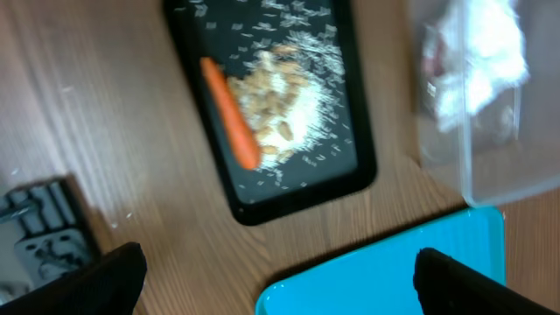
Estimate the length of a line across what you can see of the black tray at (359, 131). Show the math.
Real span ~ 19.7 cm
Opposite edges: (200, 116), (360, 62)
Apparent span = sqrt((360 - 200)**2 + (116 - 62)**2) = 169 px
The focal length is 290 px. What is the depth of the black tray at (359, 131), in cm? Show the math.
Distance from the camera = focal length * real span / apparent span = 290 * 19.7 / 169 = 33.8 cm
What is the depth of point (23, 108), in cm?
29.9
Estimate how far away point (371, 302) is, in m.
0.46
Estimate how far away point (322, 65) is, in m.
0.34
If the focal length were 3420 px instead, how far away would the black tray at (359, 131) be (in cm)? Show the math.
Distance from the camera = focal length * real span / apparent span = 3420 * 19.7 / 169 = 398.7 cm
